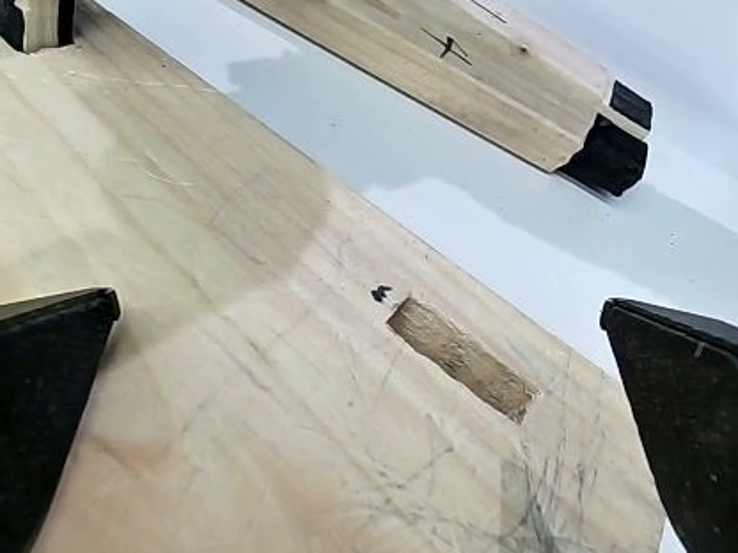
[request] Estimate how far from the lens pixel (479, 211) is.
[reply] About 7.3 inches
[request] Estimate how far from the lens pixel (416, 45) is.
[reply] About 7.9 inches
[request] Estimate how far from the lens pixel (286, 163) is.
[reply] About 5.1 inches
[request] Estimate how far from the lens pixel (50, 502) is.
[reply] About 3.1 inches
